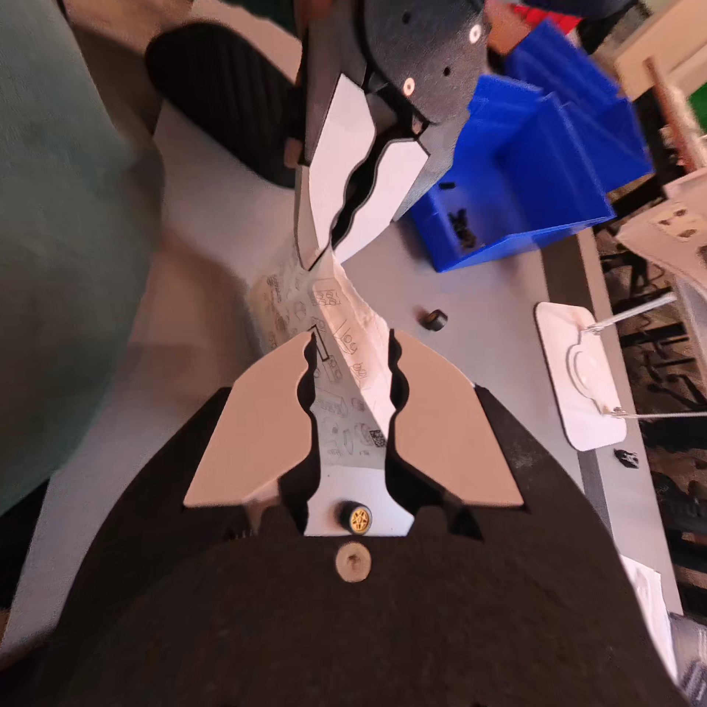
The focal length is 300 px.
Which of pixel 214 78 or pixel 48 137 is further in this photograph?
pixel 214 78

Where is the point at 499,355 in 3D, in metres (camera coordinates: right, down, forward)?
(0.196, 0.003, 0.399)

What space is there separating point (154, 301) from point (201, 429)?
20.2cm

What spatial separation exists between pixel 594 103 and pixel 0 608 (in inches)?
43.86

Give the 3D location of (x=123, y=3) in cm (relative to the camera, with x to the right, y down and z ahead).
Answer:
(-22.2, -33.8, 28.7)

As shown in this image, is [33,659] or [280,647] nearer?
[280,647]

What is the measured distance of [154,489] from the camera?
6.4 cm

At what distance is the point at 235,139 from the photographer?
0.288 metres

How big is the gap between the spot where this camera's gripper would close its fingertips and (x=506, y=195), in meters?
0.517

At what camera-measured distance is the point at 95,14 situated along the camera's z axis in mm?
274

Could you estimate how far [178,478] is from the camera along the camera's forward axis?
0.219 feet

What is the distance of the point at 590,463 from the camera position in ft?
1.403

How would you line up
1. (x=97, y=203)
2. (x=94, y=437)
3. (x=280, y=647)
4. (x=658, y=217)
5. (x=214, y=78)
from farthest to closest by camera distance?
1. (x=658, y=217)
2. (x=214, y=78)
3. (x=94, y=437)
4. (x=97, y=203)
5. (x=280, y=647)

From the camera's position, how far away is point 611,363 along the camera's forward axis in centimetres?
52.3

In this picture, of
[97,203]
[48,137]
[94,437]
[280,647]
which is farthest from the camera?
[94,437]

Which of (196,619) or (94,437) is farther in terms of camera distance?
(94,437)

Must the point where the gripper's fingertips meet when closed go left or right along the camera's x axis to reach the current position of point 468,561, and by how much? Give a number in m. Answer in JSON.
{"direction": "right", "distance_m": 0.019}

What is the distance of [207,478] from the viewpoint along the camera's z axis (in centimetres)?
6.7

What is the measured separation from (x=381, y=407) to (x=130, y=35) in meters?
0.425

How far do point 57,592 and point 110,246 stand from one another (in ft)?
0.682

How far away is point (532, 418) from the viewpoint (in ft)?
1.299

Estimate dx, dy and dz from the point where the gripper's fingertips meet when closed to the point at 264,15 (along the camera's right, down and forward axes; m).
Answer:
(-0.056, -0.206, 0.043)

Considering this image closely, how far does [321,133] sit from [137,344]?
0.193 m

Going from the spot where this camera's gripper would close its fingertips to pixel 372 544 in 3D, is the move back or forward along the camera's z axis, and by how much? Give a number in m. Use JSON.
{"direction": "back", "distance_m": 0.093}

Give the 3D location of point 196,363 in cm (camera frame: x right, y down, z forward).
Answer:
(-12.5, 0.8, 23.5)

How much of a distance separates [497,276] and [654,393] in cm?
253.1

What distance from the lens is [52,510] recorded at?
18.0 centimetres
